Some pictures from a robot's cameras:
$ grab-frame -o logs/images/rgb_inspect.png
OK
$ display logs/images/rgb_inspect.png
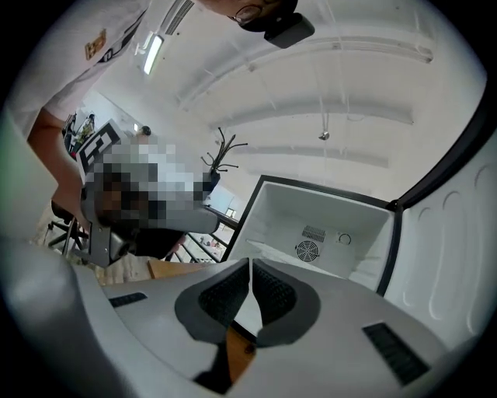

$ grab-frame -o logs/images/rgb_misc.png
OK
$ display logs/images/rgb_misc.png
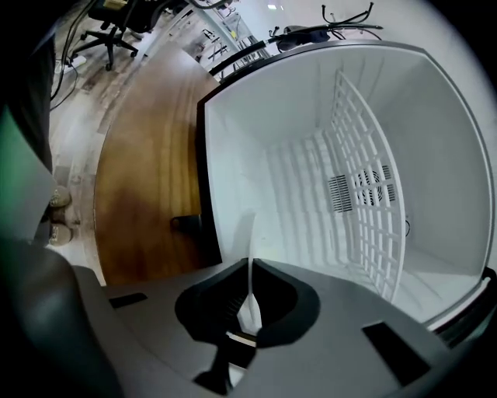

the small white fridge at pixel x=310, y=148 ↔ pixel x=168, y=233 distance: 0.368 meters
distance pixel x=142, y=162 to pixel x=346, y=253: 0.444 meters
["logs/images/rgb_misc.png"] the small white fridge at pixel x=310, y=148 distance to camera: 0.289 meters
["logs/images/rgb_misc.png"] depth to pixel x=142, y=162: 0.115 meters
